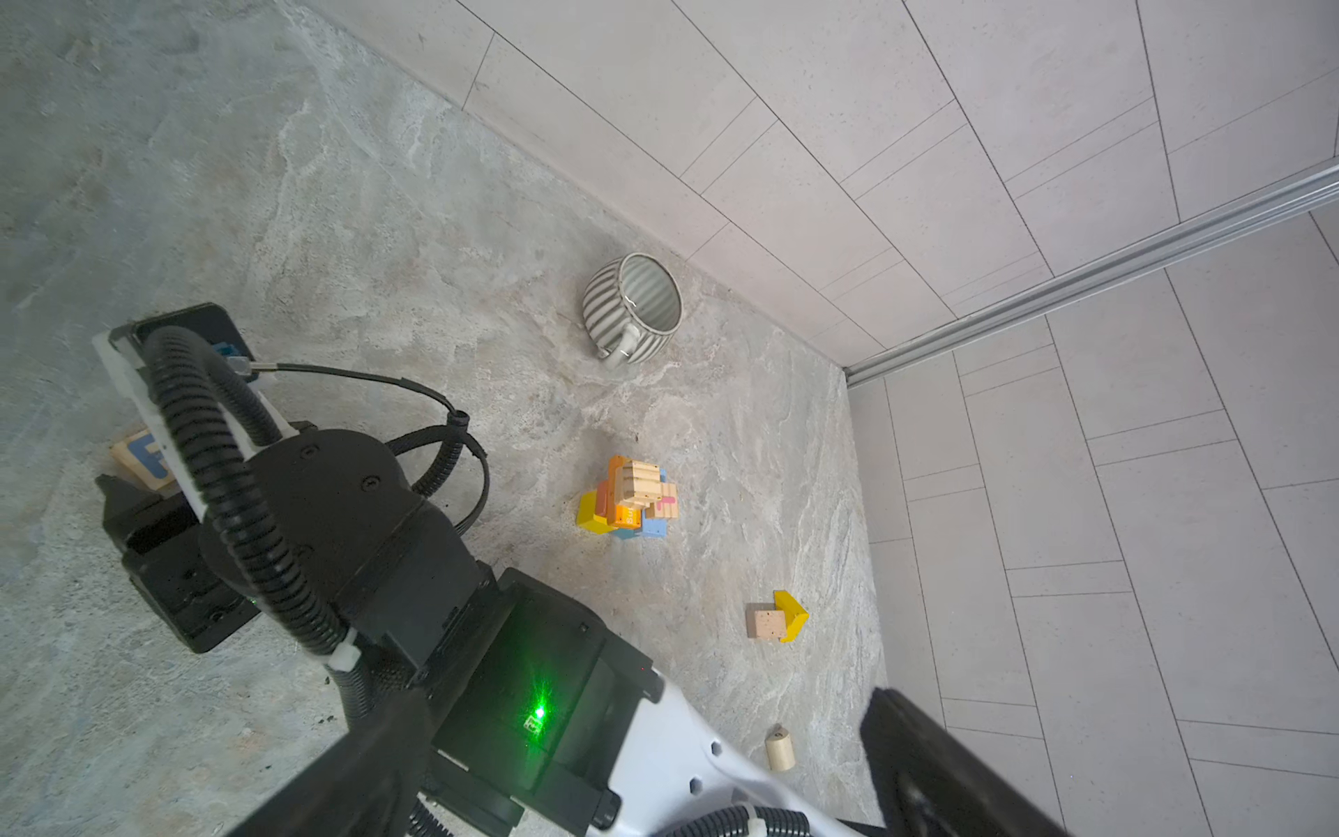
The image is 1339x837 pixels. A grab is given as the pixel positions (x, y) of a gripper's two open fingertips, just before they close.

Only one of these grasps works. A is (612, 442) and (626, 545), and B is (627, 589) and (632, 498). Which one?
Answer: A

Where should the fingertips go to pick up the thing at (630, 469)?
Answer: [[626, 446], [654, 548]]

